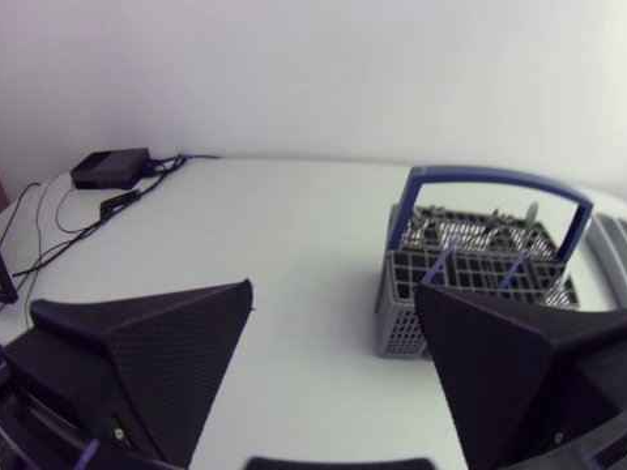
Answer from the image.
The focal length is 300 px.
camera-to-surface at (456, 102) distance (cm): 54.6
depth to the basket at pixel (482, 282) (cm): 25.7
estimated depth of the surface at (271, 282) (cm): 42.0
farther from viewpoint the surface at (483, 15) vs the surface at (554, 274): surface at (483, 15)
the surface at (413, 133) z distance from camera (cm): 61.4
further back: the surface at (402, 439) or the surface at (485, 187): surface at (485, 187)
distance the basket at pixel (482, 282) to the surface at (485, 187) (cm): 43.0
